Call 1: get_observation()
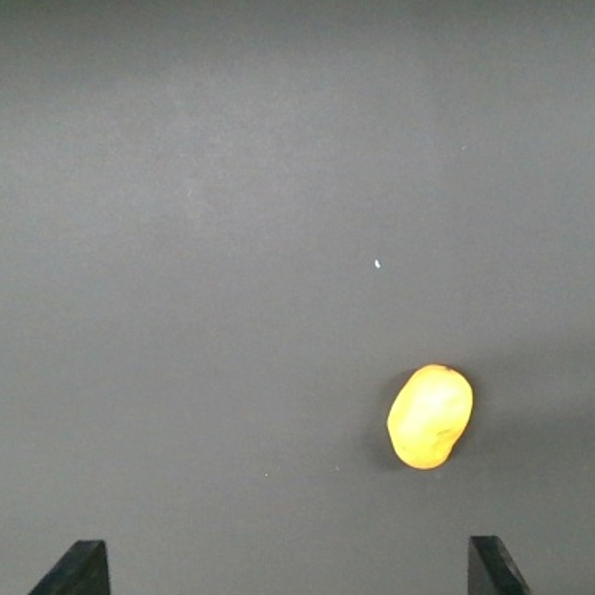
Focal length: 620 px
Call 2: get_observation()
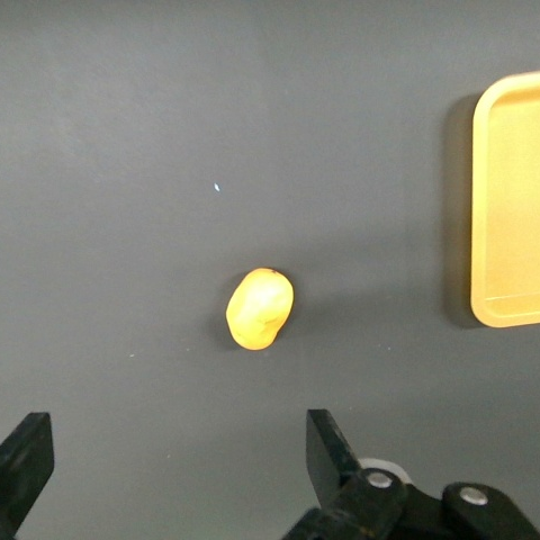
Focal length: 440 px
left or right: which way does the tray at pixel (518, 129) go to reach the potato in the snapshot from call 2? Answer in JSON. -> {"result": "left"}
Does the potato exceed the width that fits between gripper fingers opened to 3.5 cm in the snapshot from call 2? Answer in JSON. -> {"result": true}
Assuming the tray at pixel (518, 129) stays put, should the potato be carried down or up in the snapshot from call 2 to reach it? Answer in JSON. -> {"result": "up"}
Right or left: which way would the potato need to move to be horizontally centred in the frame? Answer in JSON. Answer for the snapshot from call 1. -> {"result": "left"}
